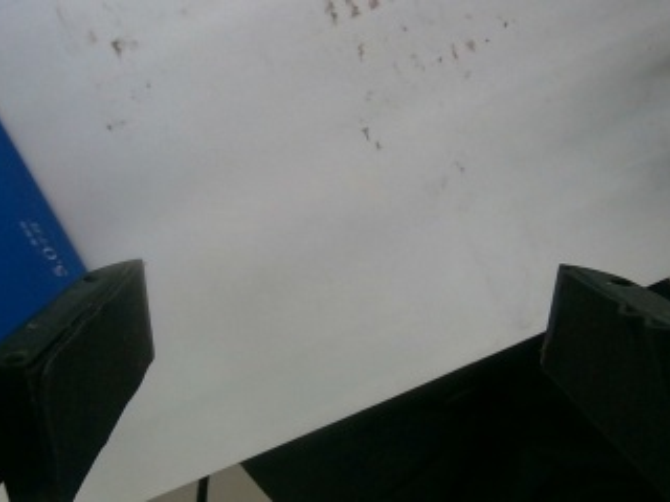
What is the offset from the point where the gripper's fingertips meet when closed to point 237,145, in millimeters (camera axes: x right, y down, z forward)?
(-57, -67, 141)

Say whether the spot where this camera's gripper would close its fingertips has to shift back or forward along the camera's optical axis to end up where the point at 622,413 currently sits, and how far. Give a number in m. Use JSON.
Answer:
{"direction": "back", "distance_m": 0.035}

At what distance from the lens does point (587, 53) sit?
0.907 ft

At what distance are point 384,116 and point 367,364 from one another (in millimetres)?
154

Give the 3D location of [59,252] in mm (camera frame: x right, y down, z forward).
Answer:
(-147, 1, 231)

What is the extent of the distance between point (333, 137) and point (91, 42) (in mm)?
141

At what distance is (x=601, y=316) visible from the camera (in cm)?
8.2

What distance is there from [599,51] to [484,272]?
146 mm

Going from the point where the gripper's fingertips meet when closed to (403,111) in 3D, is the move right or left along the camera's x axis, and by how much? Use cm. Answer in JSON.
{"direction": "right", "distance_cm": 3.7}

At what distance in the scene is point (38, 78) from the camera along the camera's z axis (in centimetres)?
23.0

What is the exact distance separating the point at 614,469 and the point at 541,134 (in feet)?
0.883

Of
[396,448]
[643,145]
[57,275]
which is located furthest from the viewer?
[396,448]

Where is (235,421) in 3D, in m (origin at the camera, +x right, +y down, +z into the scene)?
(-0.064, 0.110, 0.287)

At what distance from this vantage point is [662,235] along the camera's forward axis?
0.307 meters

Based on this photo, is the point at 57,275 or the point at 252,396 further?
the point at 252,396

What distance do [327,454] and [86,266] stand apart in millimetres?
251

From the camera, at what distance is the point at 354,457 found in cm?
38.1

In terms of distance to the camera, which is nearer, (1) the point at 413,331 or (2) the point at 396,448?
(1) the point at 413,331

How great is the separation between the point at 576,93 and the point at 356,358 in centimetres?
20.8

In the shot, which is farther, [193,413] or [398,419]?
[398,419]

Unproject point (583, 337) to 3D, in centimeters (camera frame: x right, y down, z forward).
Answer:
(4.5, 1.6, 8.7)

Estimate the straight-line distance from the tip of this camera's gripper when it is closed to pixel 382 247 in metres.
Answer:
0.168

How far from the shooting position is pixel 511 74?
271mm

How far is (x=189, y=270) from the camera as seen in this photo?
0.263 m

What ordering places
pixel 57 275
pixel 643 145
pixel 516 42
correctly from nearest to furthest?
1. pixel 57 275
2. pixel 516 42
3. pixel 643 145

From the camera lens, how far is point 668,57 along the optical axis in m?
0.285

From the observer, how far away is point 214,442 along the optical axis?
0.287 metres
